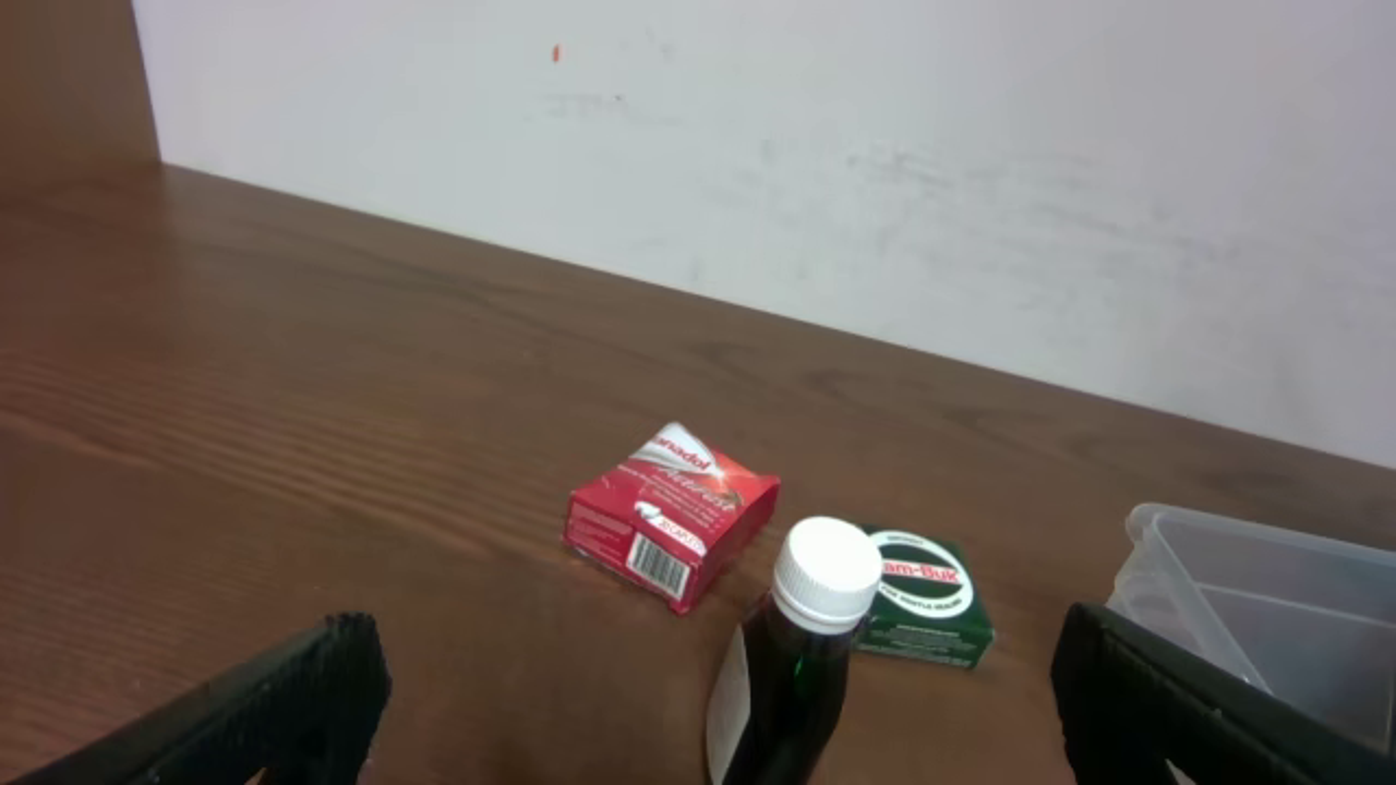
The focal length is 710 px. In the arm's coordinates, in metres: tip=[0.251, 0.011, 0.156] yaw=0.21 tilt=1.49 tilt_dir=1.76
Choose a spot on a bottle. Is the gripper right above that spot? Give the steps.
Bottle: at (777, 690)
Where the gripper would land: below the picture
Gap right in the picture ~ 0.048 m
Gap up in the picture ~ 0.075 m
Picture right, in the arm's axes = (cos(yaw), sin(yaw)) = (cos(0.21), sin(0.21)) = (0.978, 0.208)
Picture up, in the arm's axes = (-sin(yaw), cos(yaw)) = (-0.208, 0.978)
Move = gap right * picture right + gap up * picture up = 0.048 * (0.978, 0.208) + 0.075 * (-0.208, 0.978) = (0.031, 0.083) m
Goal = tip + move = (0.251, 0.011) + (0.031, 0.083) = (0.282, 0.094) m
Length of the move = sqrt(0.031**2 + 0.083**2) = 0.089 m
Lined up (within 0.02 m)? 0.089 >= 0.02, so no
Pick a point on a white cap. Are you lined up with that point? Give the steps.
White cap: at (832, 559)
Where the gripper would land: below the picture
Gap right in the picture ~ 0.051 m
Gap up in the picture ~ 0.086 m
Picture right, in the arm's axes = (cos(yaw), sin(yaw)) = (cos(0.21), sin(0.21)) = (0.978, 0.208)
Picture up, in the arm's axes = (-sin(yaw), cos(yaw)) = (-0.208, 0.978)
Move = gap right * picture right + gap up * picture up = 0.051 * (0.978, 0.208) + 0.086 * (-0.208, 0.978) = (0.032, 0.095) m
Goal = tip + move = (0.251, 0.011) + (0.032, 0.095) = (0.283, 0.106) m
Length of the move = sqrt(0.032**2 + 0.095**2) = 0.100 m
Lined up (within 0.02 m)? 0.100 >= 0.02, so no
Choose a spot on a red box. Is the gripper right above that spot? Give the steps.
Red box: at (666, 515)
Where the gripper would land: below the picture
Gap right in the picture ~ 0.013 m
Gap up in the picture ~ 0.181 m
Picture right, in the arm's axes = (cos(yaw), sin(yaw)) = (cos(0.21), sin(0.21)) = (0.978, 0.208)
Picture up, in the arm's axes = (-sin(yaw), cos(yaw)) = (-0.208, 0.978)
Move = gap right * picture right + gap up * picture up = 0.013 * (0.978, 0.208) + 0.181 * (-0.208, 0.978) = (-0.025, 0.180) m
Goal = tip + move = (0.251, 0.011) + (-0.025, 0.180) = (0.226, 0.191) m
Length of the move = sqrt((-0.025)**2 + 0.180**2) = 0.182 m
Lined up (within 0.02 m)? 0.182 >= 0.02, so no
